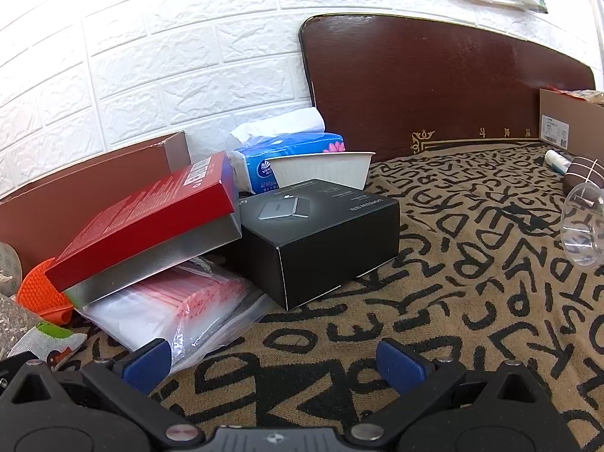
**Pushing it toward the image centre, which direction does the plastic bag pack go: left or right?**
right

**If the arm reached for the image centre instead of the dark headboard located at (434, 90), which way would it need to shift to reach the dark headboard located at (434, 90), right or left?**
right

